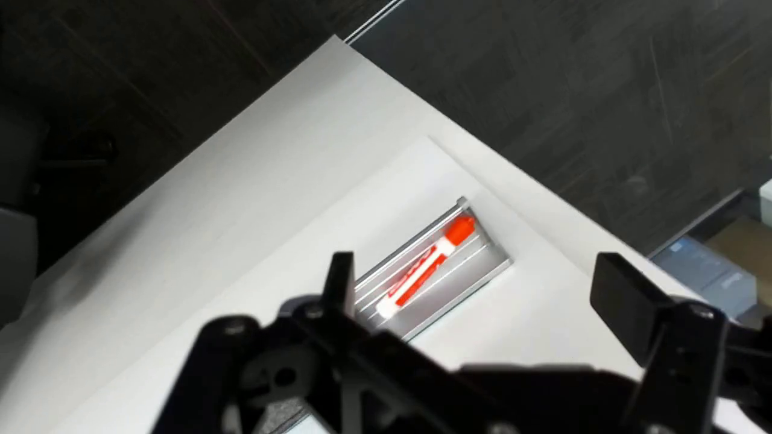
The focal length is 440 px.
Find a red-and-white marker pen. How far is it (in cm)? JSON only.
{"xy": [406, 287], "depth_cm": 40.9}
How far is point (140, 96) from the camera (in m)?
1.221
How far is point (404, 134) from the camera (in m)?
0.678
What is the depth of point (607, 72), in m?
1.812
